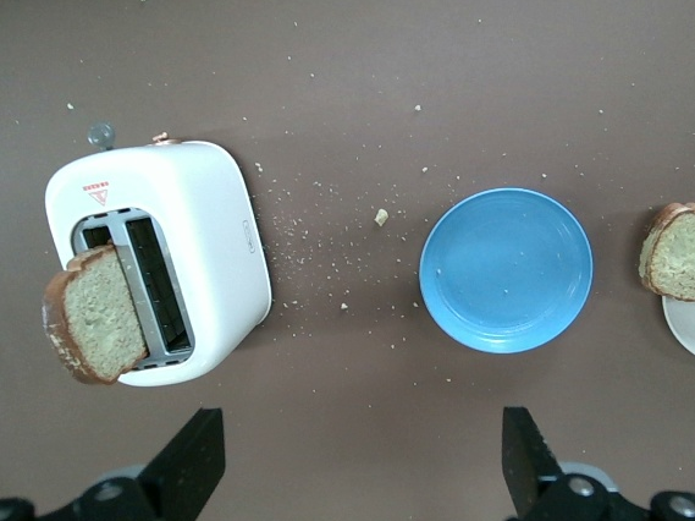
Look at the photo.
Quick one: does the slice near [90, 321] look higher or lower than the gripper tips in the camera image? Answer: Higher.
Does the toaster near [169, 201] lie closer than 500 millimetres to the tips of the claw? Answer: Yes.
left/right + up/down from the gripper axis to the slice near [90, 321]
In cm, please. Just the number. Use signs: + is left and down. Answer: 23.7, 2.4
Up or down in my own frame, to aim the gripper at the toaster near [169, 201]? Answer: up
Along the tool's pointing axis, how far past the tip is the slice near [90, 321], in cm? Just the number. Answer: 21.5
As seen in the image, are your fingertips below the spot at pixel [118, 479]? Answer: No.
